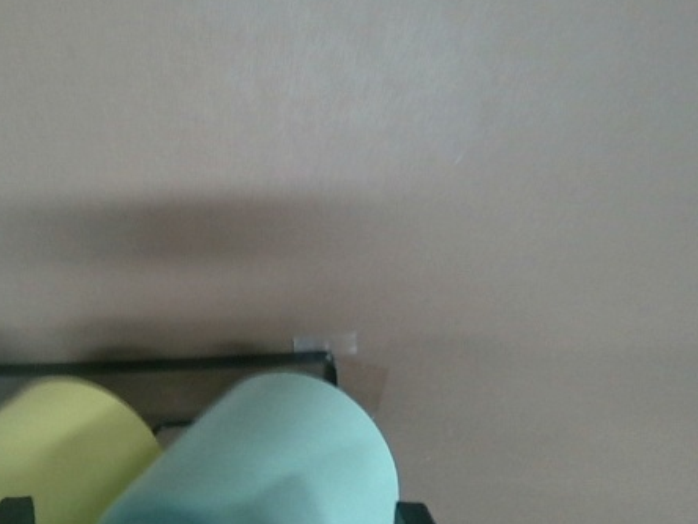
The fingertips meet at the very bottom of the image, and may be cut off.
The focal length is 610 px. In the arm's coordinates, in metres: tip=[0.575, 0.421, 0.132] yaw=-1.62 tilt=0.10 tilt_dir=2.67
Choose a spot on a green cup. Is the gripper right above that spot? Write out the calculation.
Green cup: at (242, 518)
Spot straight below the gripper: (220, 515)
Error right in the picture ≈ 0.006 m
Error up in the picture ≈ 0.004 m
Picture right, in the arm's axes = (cos(yaw), sin(yaw)) = (cos(-1.62), sin(-1.62)) = (-0.049, -0.999)
Picture up, in the arm's axes = (-sin(yaw), cos(yaw)) = (0.999, -0.049)
Move = error right · picture right + error up · picture up = 0.006 · (-0.049, -0.999) + 0.004 · (0.999, -0.049) = (0.004, -0.006) m
Goal = tip + move = (0.575, 0.421) + (0.004, -0.006) = (0.579, 0.415) m
Length of the move = √(0.004² + (-0.006)²) = 0.007 m
Lined up (within 0.02 m)? 0.007 < 0.02, so yes
